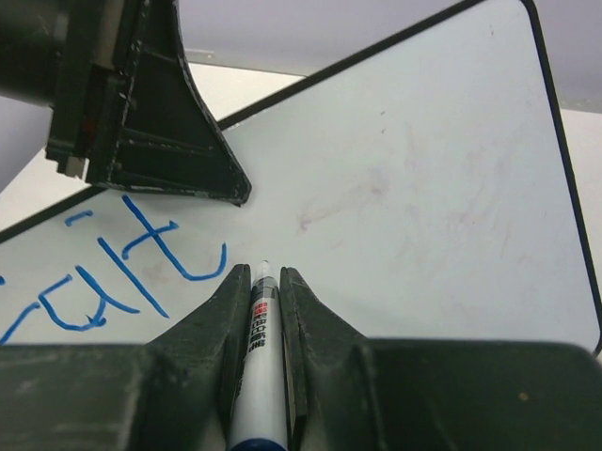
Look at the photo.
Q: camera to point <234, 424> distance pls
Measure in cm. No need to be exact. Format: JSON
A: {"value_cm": 7}
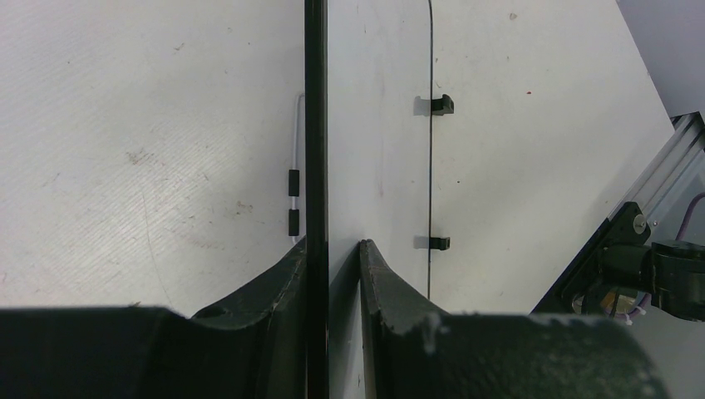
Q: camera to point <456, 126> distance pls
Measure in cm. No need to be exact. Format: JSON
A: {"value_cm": 42}
